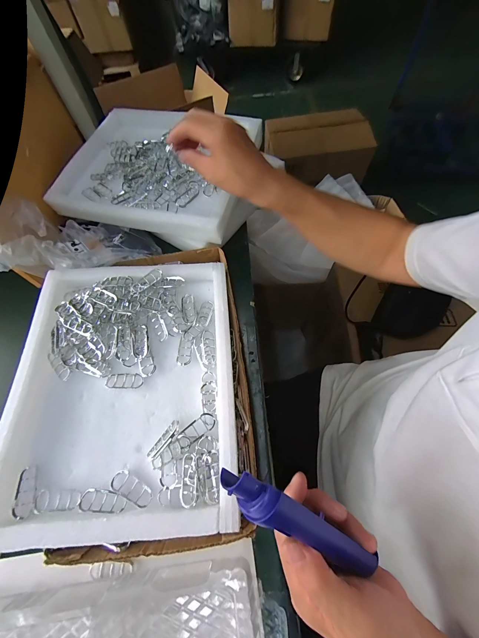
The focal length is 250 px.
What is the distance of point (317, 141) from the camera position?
1.39m

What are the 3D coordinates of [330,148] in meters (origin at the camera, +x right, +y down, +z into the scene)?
(0.512, -0.967, 1.423)

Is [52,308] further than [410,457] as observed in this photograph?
Yes

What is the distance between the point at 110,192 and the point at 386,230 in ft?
1.61

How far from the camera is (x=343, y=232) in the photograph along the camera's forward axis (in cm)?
37.1

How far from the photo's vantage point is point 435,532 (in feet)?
0.84

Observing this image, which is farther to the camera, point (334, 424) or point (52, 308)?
point (334, 424)

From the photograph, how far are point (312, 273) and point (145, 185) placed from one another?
56.9 centimetres

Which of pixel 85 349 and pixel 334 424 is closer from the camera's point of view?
pixel 85 349

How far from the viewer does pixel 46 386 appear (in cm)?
34.4

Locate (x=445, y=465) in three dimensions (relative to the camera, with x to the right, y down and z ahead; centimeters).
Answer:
(20.2, 14.4, 24.7)

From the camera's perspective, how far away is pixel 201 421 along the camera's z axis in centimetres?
31.6

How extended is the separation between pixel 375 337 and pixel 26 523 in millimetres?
683

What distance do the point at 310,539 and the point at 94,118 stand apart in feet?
2.77

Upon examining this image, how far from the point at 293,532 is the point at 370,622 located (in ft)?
0.22

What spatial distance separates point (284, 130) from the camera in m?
1.46

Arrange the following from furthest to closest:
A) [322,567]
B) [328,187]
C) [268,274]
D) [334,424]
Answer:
[328,187]
[268,274]
[334,424]
[322,567]

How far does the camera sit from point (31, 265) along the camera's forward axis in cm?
41.5

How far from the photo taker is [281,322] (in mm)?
1031

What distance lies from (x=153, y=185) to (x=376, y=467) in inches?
22.62

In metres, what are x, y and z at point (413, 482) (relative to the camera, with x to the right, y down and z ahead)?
(0.190, 0.178, 0.274)

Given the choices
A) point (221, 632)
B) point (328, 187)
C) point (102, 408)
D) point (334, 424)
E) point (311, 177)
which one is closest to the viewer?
point (221, 632)

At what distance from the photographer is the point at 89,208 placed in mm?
459
